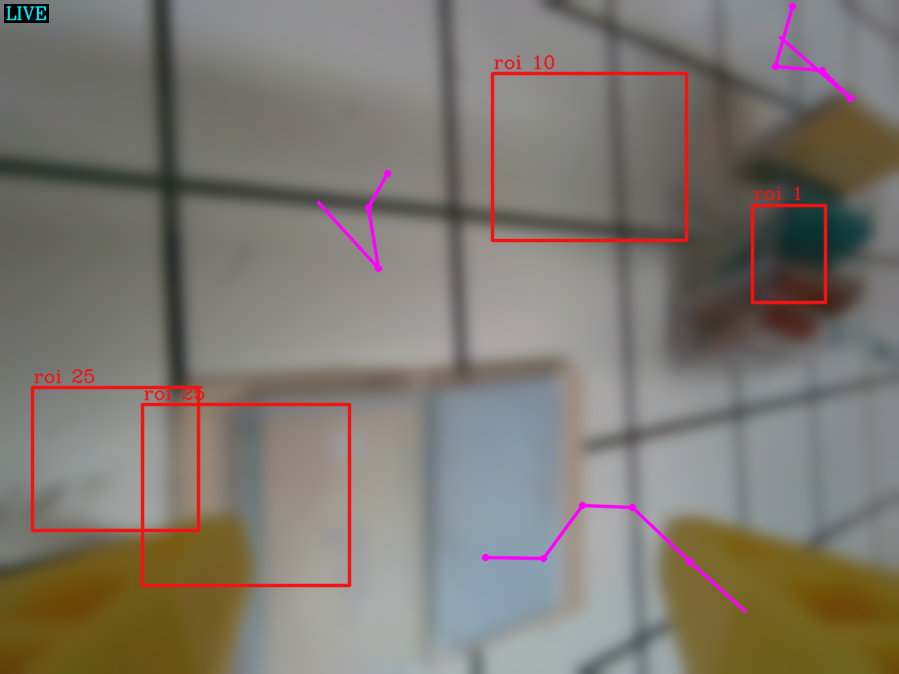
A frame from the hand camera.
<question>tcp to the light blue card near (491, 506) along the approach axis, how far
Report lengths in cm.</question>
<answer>8.9 cm</answer>
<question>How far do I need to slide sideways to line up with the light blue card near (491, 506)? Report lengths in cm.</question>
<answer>1.5 cm right</answer>
